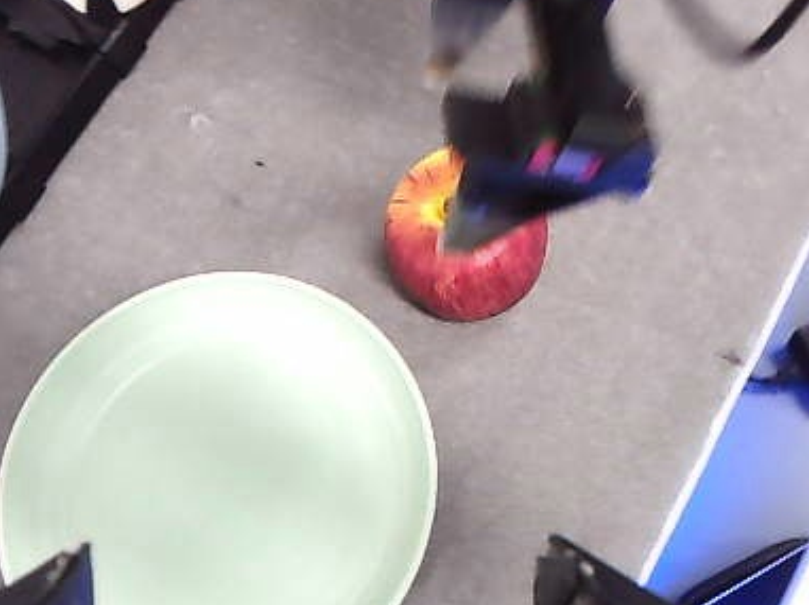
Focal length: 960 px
Prompt: How far off are the gripper fingertips from the green plate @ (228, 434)? Answer in inches. Round it. Number only.
Response: 12

Prompt: how far left-right is the apple relative to the hand
Answer in inches. Round it. Number only. Count left as positive.
Response: -2

Prompt: Tell me whether the jaws would still fall short of the apple once pushed 20 inches along their axis. Write 1 for yes and 0 for no.
Response: 0

